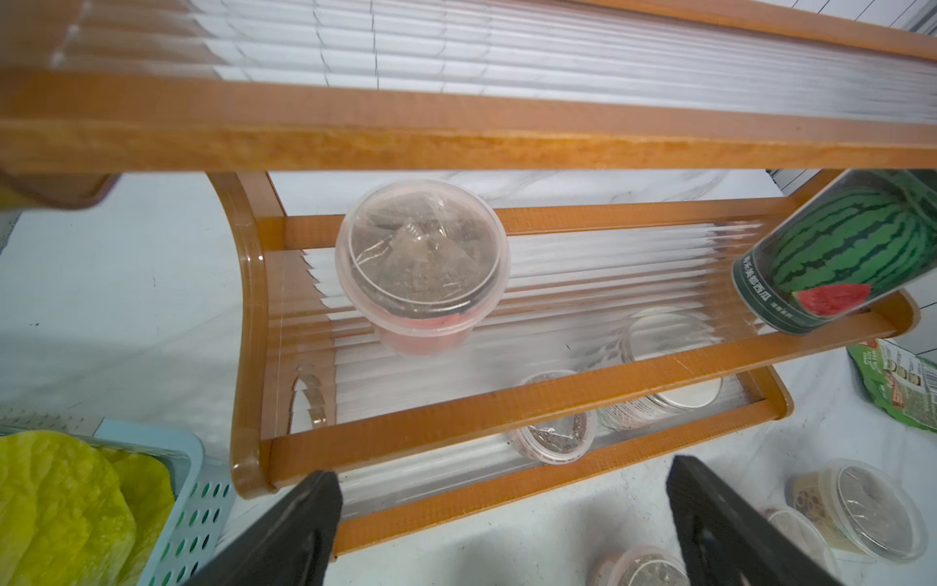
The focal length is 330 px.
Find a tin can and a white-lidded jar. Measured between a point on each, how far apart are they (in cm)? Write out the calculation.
Tin can: at (857, 242), depth ≈ 19.4 cm
White-lidded jar: at (421, 245), depth ≈ 14.9 cm
Gap in the image plane ≈ 25.0 cm
Depth gap = 19.4 - 14.9 = 4.5 cm
Distance = √(gap in the image plane² + depth gap²) = √(25.0² + 4.5²) = 25.4 cm
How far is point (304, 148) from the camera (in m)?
0.065
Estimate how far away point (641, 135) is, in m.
0.084
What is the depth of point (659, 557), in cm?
25.1
